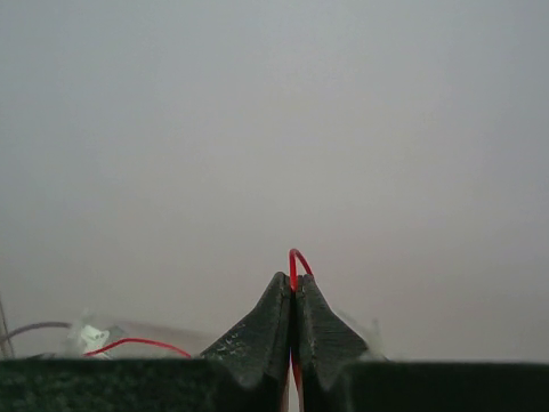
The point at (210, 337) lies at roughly 82.3 centimeters from the camera.
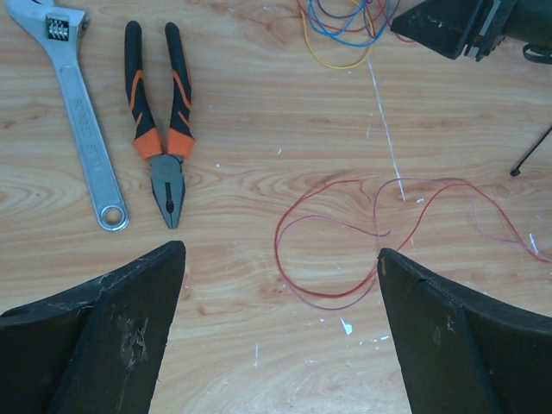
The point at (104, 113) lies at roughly 31.6 centimeters from the camera.
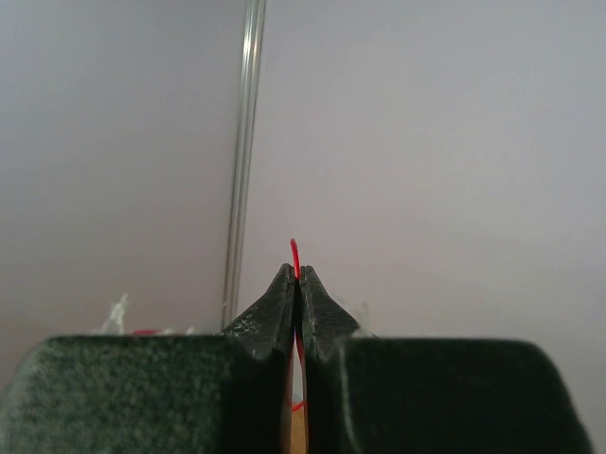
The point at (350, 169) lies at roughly 71.7 centimeters from the camera.
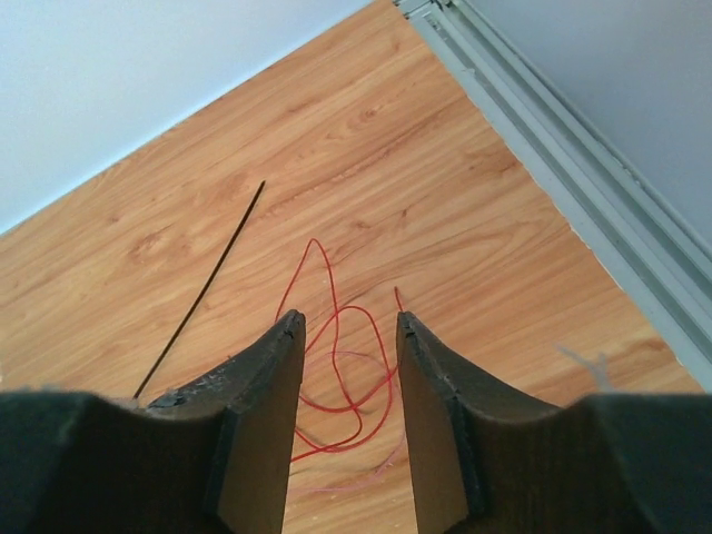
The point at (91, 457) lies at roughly 3.5 centimeters from the camera.
